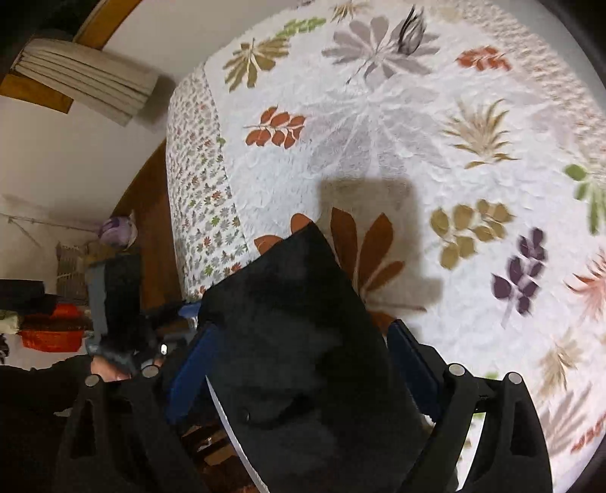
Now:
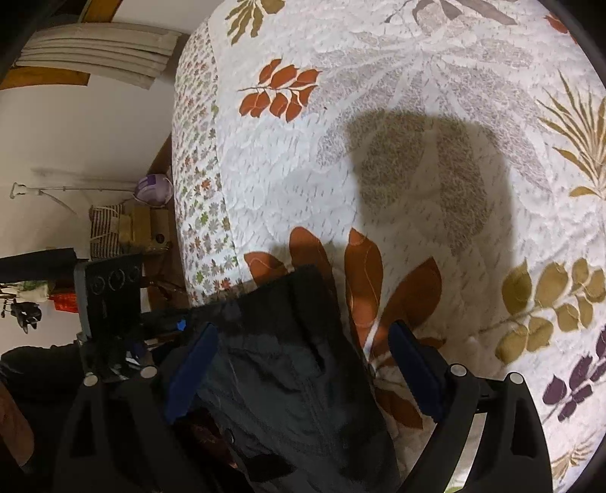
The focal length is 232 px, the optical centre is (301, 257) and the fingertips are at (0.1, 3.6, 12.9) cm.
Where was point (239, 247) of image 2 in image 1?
[249, 236]
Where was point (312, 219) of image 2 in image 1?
[305, 208]
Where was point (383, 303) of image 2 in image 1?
[359, 246]
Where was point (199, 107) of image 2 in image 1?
[202, 139]
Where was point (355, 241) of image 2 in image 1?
[336, 214]
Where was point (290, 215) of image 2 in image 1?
[290, 207]
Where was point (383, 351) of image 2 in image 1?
[366, 279]
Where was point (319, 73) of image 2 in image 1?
[305, 118]
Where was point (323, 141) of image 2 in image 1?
[310, 159]
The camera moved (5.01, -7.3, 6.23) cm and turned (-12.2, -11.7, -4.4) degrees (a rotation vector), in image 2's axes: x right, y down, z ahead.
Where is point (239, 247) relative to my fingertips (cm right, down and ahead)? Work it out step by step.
Match in image 1: (249, 236)
Lens distortion: small
Without the rotation = (249, 236) rotated by (12.2, 11.7, 4.4) degrees = (300, 183)
Shift in y = 183 − 247 = -64 px
Pixels from centre = 183 − 257 = -74 px
Depth = (focal length × move down − pixels from centre × move ahead) ÷ shift = (232 × (-7.3) − (-74) × 6.23) ÷ (-64) = (-1693.6 − (-461.02)) ÷ (-64) = -1232.58 ÷ (-64) = 19.3 cm
Right of the camera ≈ -5.3 cm
Down from the camera ≈ -0.9 cm
Offset = (right, down, depth) − fingertips = (-5.3, -0.9, 19.3) − (0.1, 3.6, 12.9) = (-5.4, -4.5, 6.4) cm
Between the fingers? no
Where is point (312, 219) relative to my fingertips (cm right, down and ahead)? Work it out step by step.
Match in image 1: (305, 208)
Lens distortion: small
Without the rotation = (305, 208) rotated by (12.2, 11.7, 4.4) degrees = (362, 153)
Shift in y = 153 − 219 = -66 px
Pixels from centre = 153 − 257 = -104 px
Depth = (focal length × move down − pixels from centre × move ahead) ÷ shift = (232 × (-7.3) − (-104) × 6.23) ÷ (-66) = (-1693.6 − (-647.92)) ÷ (-66) = -1045.68 ÷ (-66) = 15.8 cm
Right of the camera = (x − centre x) × depth ÷ focal length = (312 − 301) × 15.8 ÷ 232 = 0.7 cm
Down from the camera = (y − centre y) × depth ÷ focal length = (219 − 257) × 15.8 ÷ 232 = -2.6 cm
Offset = (right, down, depth) − fingertips = (0.7, -2.6, 15.8) − (0.1, 3.6, 12.9) = (0.6, -6.2, 2.9) cm
Between the fingers? no
